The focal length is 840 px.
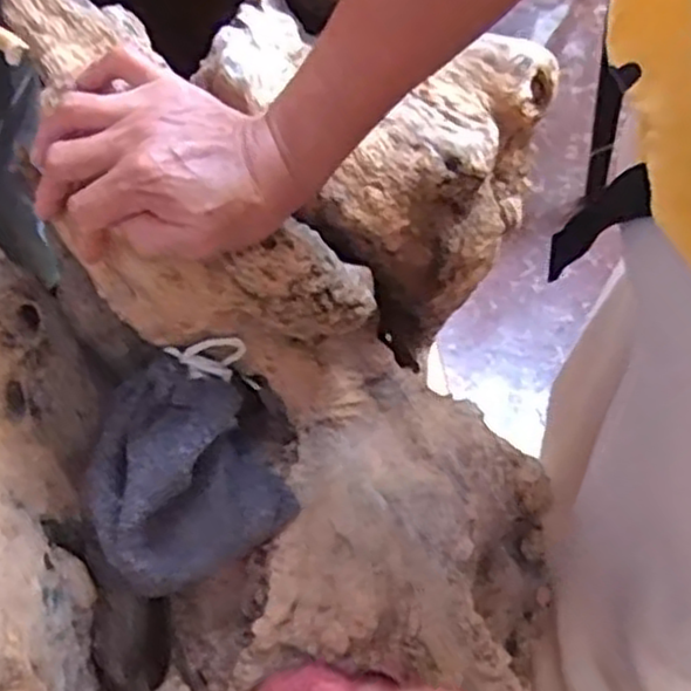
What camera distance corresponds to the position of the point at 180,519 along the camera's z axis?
0.463 meters

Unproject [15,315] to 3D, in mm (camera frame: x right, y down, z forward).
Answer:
(-193, -18, 480)

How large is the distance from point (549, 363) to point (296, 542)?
880 mm

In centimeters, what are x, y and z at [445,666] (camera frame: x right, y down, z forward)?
(5.6, 18.0, 48.9)

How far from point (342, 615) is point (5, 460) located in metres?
0.210

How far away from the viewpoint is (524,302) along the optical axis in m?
1.315

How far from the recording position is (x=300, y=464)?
1.681 ft

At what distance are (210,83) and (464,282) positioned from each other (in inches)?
10.04

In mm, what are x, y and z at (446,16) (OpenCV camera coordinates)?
(44, -143, 359)

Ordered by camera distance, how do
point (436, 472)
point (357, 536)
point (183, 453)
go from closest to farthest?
point (183, 453) < point (357, 536) < point (436, 472)

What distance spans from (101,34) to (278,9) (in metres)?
0.112

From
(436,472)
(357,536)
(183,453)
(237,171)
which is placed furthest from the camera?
(436,472)

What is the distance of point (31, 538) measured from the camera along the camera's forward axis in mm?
473

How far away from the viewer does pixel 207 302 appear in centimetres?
46.1

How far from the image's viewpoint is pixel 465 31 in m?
0.367

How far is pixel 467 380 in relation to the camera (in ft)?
4.204

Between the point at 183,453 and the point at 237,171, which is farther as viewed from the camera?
the point at 183,453

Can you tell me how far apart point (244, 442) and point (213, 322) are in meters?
0.094

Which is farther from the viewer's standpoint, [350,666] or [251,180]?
[350,666]

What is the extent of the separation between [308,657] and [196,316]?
0.652 feet

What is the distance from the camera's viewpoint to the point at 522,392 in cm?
128.1

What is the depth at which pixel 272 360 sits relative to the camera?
1.670 feet
